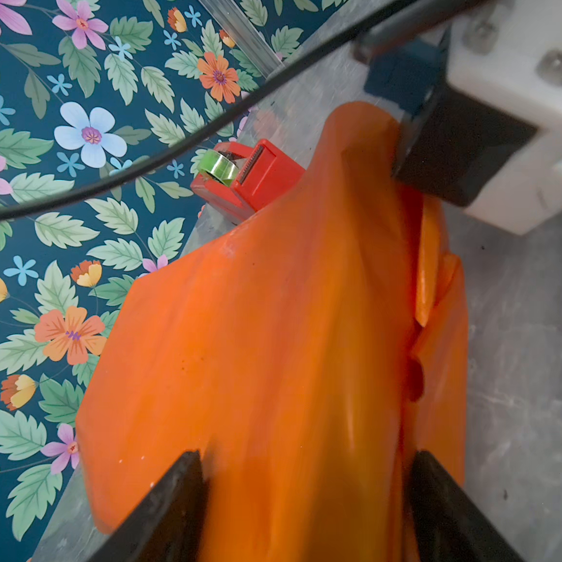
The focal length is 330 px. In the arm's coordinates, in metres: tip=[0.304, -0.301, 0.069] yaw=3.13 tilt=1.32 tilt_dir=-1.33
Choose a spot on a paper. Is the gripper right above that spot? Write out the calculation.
Paper: at (290, 344)
Going straight down, the gripper lands at: (306, 474)
Gap right in the picture ≈ 0.016 m (measured parallel to the ground, though from here the point appears left of the landing spot)
Gap up in the picture ≈ 0.024 m
Picture right, in the arm's axes = (cos(yaw), sin(yaw)) = (cos(3.13), sin(3.13)) = (-1.000, 0.012)
Picture up, in the arm's axes = (-sin(yaw), cos(yaw)) = (-0.012, -1.000)
Move = gap right × picture right + gap up × picture up = 0.016 × (-1.000, 0.012) + 0.024 × (-0.012, -1.000) = (-0.016, -0.024) m
Target = tip + move = (0.304, -0.301) + (-0.016, -0.024) = (0.288, -0.325) m
Distance to move = √((-0.016)² + (-0.024)²) = 0.029 m
Lined up (within 0.02 m)? 0.029 ≥ 0.02, so no
